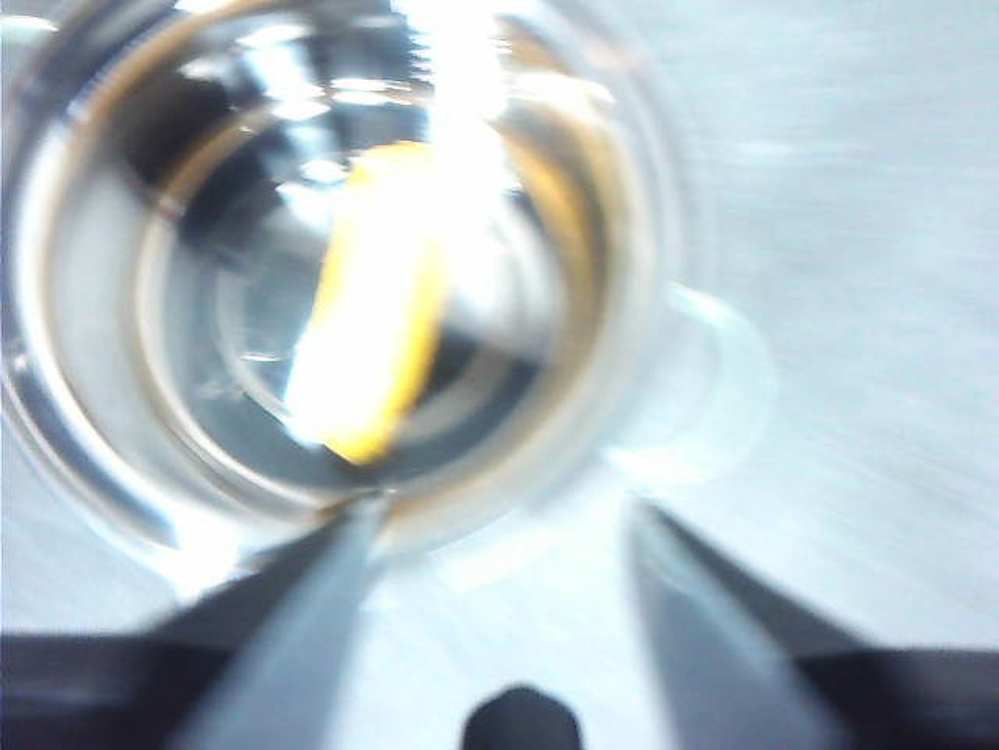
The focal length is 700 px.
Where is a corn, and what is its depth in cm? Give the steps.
Pixel: (367, 336)
Edges: (334, 452), (427, 144)
Size in the image = √((427 - 334)² + (452 - 144)²) = 322 px
Real size ≈ 14.1 cm
Depth = focal length · real size / size in the image = 700 · 14.1 / 322 = 30.7 cm
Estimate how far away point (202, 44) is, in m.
0.265
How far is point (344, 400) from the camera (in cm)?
29.6
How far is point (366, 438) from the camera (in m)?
0.297
